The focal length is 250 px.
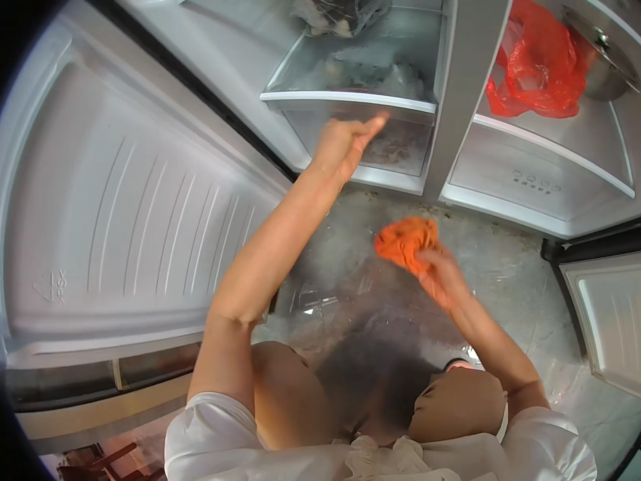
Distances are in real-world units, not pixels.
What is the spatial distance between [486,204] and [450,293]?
278 mm

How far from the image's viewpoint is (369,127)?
13.80 inches

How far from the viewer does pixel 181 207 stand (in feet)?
1.05

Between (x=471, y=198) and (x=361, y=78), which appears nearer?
(x=361, y=78)

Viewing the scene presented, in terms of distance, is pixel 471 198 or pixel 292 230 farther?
pixel 471 198

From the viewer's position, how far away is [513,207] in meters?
0.45

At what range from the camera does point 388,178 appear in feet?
1.79

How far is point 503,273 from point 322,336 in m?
0.52

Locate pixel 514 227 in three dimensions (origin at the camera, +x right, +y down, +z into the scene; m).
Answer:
(0.528, -0.040, 0.518)

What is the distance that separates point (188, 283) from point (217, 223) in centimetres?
11.5

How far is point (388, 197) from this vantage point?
645 mm

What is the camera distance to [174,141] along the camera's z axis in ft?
0.92

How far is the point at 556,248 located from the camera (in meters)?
0.43

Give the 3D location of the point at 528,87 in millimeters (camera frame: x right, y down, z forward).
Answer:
(247, -197, 174)

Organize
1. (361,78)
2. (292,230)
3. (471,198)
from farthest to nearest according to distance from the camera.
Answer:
1. (471,198)
2. (361,78)
3. (292,230)

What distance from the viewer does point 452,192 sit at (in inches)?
19.43

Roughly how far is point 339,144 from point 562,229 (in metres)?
0.60

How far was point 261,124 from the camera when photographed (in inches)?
17.84

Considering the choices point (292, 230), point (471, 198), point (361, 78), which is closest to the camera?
point (292, 230)

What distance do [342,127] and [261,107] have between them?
0.21m

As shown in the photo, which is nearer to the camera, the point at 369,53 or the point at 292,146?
the point at 369,53

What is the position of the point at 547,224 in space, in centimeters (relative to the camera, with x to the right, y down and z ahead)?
(55.4, -4.6, 41.1)

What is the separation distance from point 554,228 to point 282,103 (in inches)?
27.59
